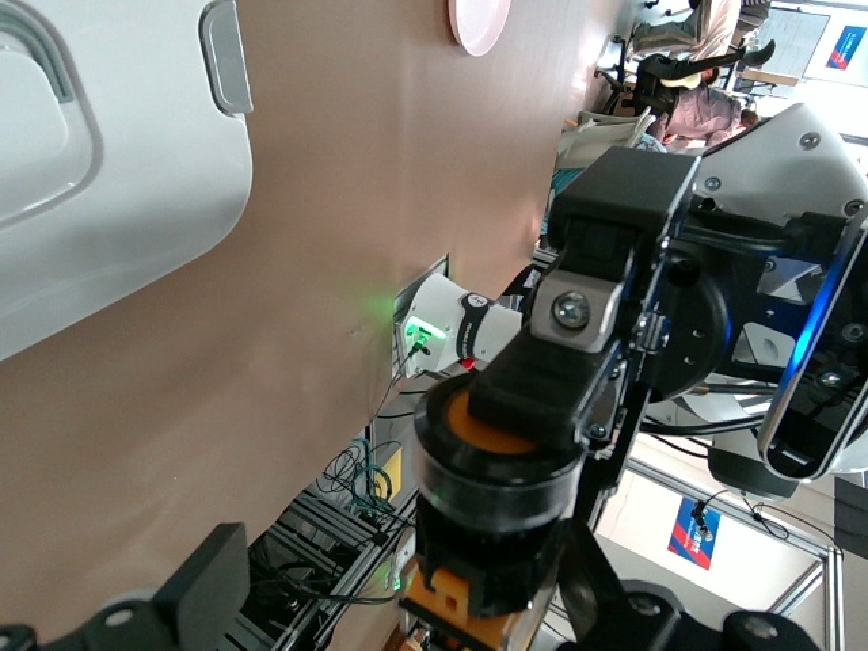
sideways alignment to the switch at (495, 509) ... right 2.3 centimeters
